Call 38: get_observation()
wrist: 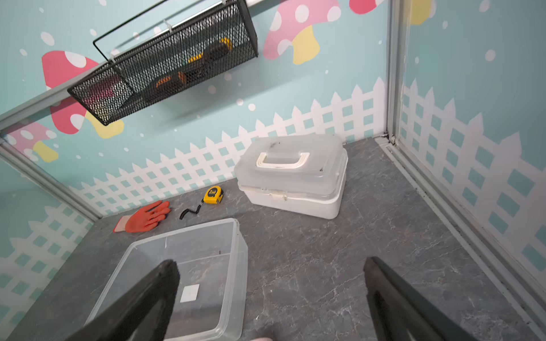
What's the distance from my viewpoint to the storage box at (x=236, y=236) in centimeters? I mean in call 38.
Estimated at 40.0 cm.

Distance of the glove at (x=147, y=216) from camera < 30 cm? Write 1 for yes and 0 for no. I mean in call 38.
0

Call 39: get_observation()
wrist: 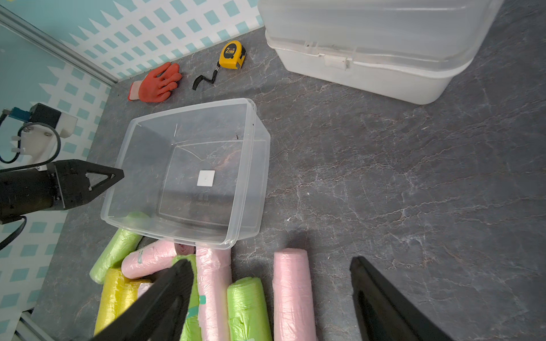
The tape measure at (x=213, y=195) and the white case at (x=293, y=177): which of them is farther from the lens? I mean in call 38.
That's the tape measure.

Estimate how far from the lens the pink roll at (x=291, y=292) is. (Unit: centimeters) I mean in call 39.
The depth is 23.9 cm.

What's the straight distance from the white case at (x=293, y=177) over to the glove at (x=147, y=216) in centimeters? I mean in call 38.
Around 56.6 cm, point to point.

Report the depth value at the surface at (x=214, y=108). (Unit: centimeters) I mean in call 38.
Close to 58.5 cm.

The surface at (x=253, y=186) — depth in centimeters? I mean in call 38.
The camera is 50.3 cm from the surface at (x=253, y=186).

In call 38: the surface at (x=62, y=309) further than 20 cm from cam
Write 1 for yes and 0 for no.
1

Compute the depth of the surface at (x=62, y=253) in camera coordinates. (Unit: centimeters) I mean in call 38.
Roughly 70.9 cm.

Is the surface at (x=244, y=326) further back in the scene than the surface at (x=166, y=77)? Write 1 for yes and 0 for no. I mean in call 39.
0

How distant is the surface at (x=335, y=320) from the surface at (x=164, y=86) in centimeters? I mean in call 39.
Estimated: 60.9 cm.

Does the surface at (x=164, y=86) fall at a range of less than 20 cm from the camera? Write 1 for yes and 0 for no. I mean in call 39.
0

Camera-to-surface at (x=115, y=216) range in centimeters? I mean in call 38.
76.5 cm or so.

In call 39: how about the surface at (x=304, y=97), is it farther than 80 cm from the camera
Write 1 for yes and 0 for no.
0

